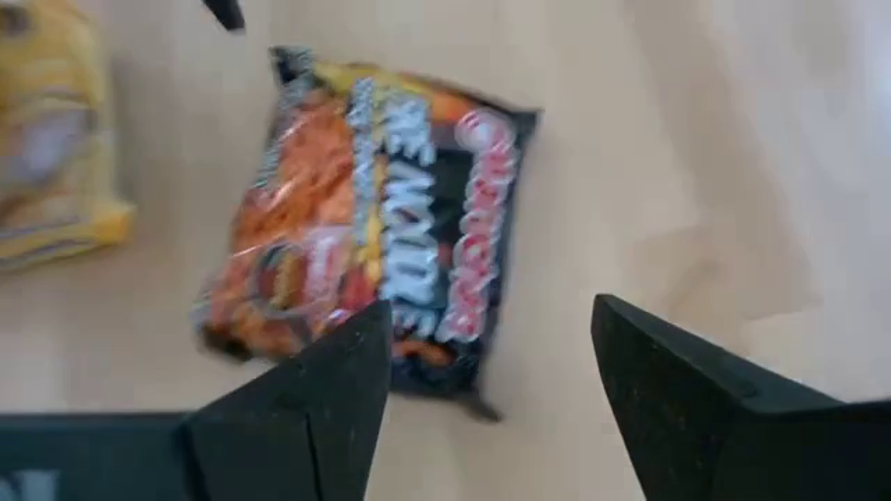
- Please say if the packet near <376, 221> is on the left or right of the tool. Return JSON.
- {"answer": "left"}
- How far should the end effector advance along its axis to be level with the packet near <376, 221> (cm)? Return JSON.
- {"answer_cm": 6.1}
